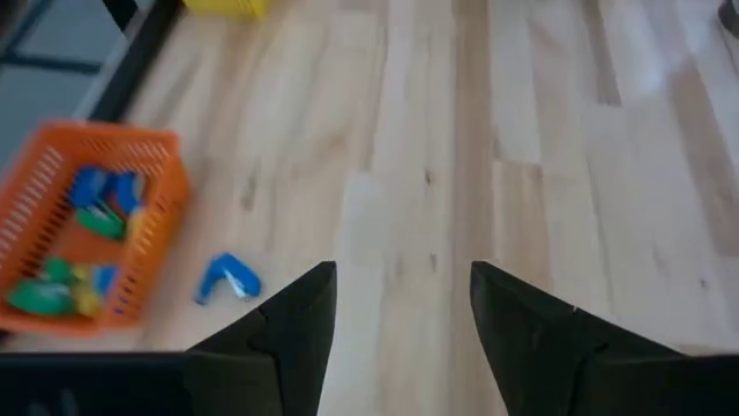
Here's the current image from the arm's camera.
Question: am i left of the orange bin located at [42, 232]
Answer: Nope.

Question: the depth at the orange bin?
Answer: Roughly 28.8 centimeters.

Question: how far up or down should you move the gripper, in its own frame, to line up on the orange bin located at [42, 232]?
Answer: Down: 5.9 centimeters.

